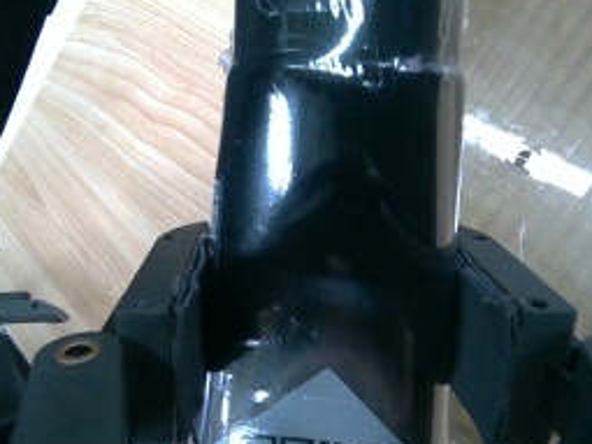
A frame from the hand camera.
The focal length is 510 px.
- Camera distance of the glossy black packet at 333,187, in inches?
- Somewhere near 3 inches.
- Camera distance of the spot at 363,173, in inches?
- Somewhere near 3 inches.
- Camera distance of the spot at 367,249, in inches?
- Somewhere near 3 inches.
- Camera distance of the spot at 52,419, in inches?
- Somewhere near 2 inches.
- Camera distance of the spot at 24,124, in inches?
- Somewhere near 16 inches.
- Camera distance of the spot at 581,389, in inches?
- Somewhere near 3 inches.
